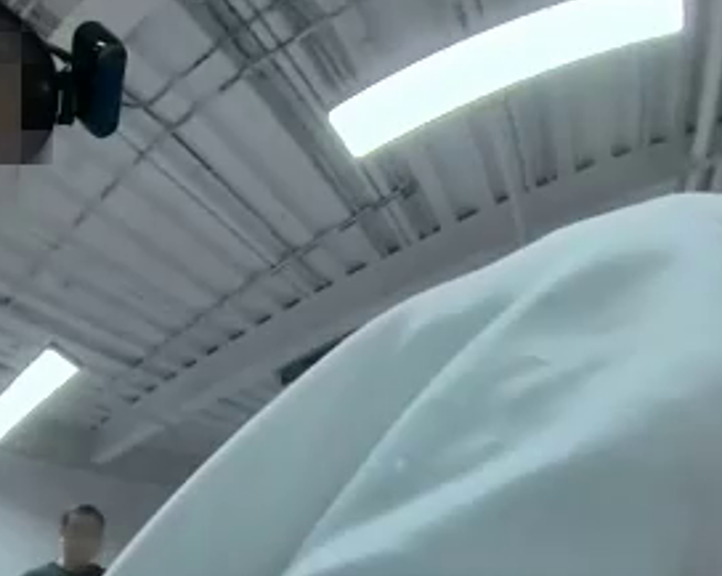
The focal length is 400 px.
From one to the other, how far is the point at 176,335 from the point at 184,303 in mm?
344

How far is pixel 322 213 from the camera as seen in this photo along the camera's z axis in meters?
2.338

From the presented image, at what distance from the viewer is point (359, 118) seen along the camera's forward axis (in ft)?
4.294

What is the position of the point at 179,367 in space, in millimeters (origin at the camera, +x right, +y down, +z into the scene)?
(-1488, 579, 3118)

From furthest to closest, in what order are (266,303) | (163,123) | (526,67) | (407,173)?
(266,303) > (407,173) > (163,123) > (526,67)

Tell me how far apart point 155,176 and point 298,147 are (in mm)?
703

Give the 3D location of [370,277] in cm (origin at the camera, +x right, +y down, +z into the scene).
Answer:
(5.8, -6.9, 260.8)

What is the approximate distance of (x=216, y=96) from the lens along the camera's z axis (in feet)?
5.772

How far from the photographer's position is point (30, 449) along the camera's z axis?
301.2 centimetres

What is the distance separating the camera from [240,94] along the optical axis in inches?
69.86

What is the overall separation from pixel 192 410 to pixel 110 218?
1645 mm

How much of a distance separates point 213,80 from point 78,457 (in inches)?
144.48

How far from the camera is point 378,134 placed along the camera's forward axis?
1.358m

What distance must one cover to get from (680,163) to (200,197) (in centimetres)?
263.9

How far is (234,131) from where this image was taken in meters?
1.895

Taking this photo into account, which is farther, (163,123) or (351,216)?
(351,216)

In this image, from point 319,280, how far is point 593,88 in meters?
1.935

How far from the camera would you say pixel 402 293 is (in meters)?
2.466

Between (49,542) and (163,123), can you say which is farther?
(49,542)

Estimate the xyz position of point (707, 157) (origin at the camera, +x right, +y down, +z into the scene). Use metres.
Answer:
(1.738, -0.819, 1.741)

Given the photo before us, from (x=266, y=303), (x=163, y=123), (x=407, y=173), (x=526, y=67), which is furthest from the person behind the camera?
(x=266, y=303)

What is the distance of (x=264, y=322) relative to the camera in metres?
2.910
